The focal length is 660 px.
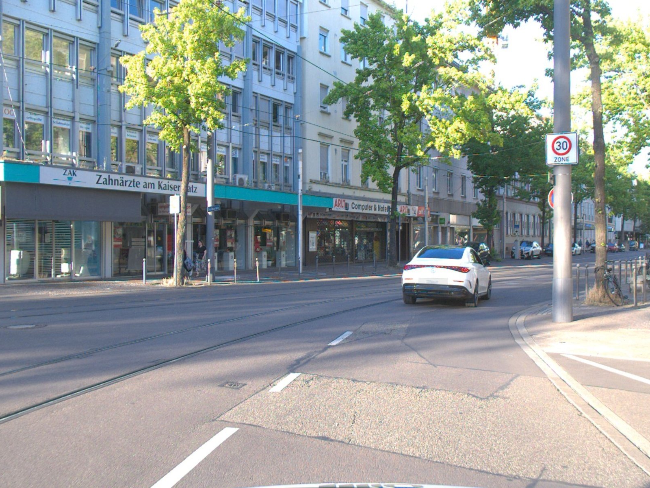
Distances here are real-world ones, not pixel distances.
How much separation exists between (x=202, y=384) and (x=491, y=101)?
33770 mm

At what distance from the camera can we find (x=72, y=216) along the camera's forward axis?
76.8ft

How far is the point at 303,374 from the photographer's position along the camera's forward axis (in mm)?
7762

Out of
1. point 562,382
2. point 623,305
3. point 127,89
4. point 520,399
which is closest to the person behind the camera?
point 520,399

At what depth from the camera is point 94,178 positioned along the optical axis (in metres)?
23.9

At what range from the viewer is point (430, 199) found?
55.1 m

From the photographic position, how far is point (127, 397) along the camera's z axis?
6516 mm

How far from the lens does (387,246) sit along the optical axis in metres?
41.3

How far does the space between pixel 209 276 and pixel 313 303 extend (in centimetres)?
1093

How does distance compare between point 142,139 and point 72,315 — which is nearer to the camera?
point 72,315

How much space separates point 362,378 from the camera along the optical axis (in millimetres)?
7564

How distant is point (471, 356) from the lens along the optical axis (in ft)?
29.7

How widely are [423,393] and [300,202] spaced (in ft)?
88.1

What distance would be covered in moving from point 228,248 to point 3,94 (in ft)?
47.4

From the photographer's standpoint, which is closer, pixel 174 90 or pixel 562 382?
pixel 562 382

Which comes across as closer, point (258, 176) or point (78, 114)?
point (78, 114)

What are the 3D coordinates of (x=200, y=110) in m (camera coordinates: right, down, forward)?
(-4.65, -4.77, 24.57)

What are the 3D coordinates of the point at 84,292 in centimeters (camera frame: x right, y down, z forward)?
(-779, 149, 2143)

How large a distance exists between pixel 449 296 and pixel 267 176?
23.5m

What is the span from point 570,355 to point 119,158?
23365mm

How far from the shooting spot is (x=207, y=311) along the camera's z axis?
1449cm

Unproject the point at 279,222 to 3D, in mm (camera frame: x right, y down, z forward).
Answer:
(-2582, -1187, 37445)

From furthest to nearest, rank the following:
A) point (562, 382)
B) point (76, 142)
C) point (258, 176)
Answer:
point (258, 176) → point (76, 142) → point (562, 382)
